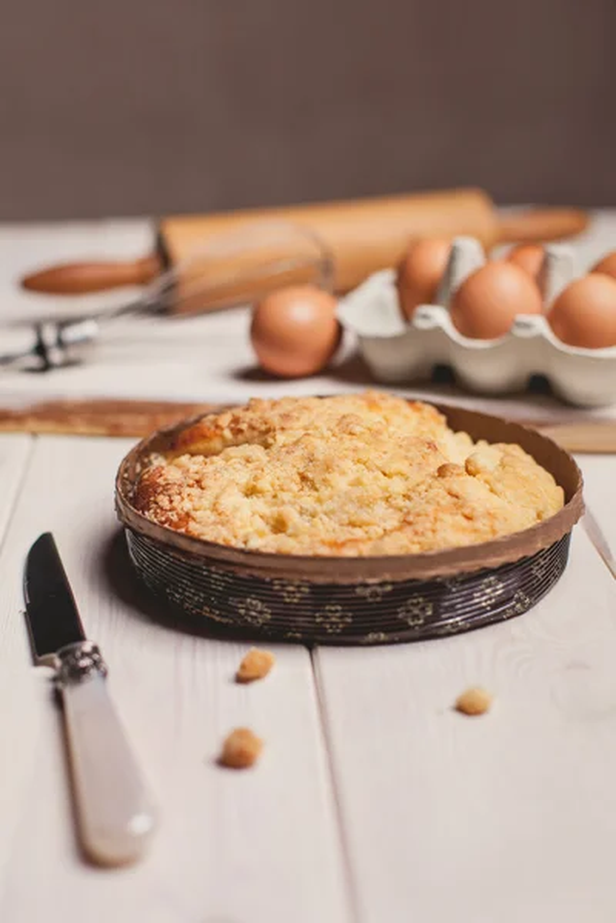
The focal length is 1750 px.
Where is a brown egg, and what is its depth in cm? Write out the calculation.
Position in the image: (493, 300)
Edges: (453, 323), (530, 279)
Apparent size = √((530 - 453)² + (323 - 279)²) = 89 px
Actual size ≈ 4.7 cm
Distance = focal length × actual size / apparent size = 1750 × 4.7 / 89 = 92.4 cm
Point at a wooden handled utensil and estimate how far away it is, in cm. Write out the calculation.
Position in the image: (331, 226)
Edges: (22, 282), (581, 213)
Apparent size = √((581 - 22)² + (282 - 213)²) = 563 px
Actual size ≈ 40.7 cm
Distance = focal length × actual size / apparent size = 1750 × 40.7 / 563 = 126.5 cm
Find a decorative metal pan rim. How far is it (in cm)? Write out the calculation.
Position in the image: (370, 565)
Edges: (134, 533), (582, 505)
Apparent size = √((582 - 134)² + (533 - 505)²) = 449 px
Actual size ≈ 16.7 cm
Distance = focal length × actual size / apparent size = 1750 × 16.7 / 449 = 65.1 cm
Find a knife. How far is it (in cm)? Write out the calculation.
Position in the image: (87, 717)
Edges: (37, 539), (130, 862)
Apparent size = √((130 - 37)² + (862 - 539)²) = 336 px
Actual size ≈ 11.4 cm
Distance = focal length × actual size / apparent size = 1750 × 11.4 / 336 = 59.4 cm
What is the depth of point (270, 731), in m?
0.620
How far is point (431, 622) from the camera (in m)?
0.660
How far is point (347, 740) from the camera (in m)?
0.614
